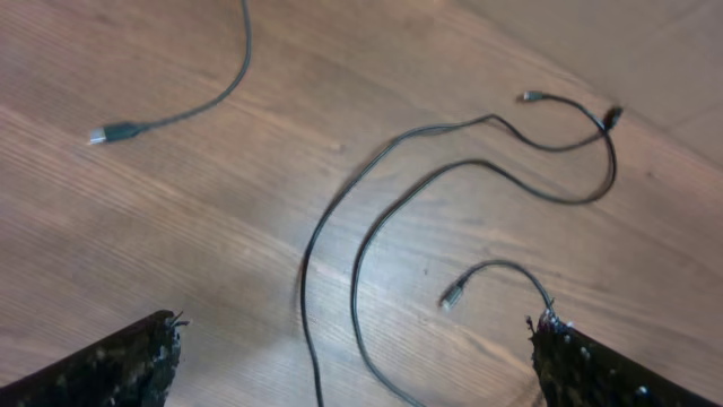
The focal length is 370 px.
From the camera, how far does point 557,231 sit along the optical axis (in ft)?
1.475

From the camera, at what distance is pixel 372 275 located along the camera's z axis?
382 millimetres

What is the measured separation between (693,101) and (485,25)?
282mm

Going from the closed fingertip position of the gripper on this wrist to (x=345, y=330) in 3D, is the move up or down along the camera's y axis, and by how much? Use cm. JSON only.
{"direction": "down", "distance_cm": 9.2}

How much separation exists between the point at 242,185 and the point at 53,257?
0.170 metres

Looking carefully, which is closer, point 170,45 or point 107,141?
point 107,141

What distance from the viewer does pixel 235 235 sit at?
0.356 meters

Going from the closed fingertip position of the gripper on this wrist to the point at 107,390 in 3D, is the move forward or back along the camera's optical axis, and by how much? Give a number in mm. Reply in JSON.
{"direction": "back", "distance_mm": 26}

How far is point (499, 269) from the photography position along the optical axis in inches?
16.55

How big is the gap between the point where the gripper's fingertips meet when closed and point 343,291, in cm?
28.3

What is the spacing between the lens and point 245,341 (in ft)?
1.121

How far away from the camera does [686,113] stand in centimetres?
48.5

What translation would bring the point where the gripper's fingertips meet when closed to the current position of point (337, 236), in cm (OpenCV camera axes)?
(-2.5, 0.0, 28.5)

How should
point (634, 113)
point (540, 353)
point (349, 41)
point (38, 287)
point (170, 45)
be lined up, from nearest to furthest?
point (540, 353) < point (38, 287) < point (170, 45) < point (349, 41) < point (634, 113)

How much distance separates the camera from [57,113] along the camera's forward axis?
33.6 centimetres

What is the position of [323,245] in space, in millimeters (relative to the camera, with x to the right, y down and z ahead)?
(-40, 42, 375)

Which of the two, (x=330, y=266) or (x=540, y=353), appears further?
(x=330, y=266)

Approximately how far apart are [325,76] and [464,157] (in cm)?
18.6

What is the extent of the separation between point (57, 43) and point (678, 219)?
766mm

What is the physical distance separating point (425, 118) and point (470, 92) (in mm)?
74

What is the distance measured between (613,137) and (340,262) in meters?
0.417

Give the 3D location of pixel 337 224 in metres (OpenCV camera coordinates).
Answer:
(-0.026, 0.021, 0.382)

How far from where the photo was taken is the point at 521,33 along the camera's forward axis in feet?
1.572

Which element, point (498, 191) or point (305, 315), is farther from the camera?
point (498, 191)

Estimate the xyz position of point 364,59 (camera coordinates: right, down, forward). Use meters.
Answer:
(0.002, -0.168, 0.425)

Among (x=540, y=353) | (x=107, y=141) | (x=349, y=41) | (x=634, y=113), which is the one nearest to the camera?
(x=540, y=353)

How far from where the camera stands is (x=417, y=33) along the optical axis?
449 mm
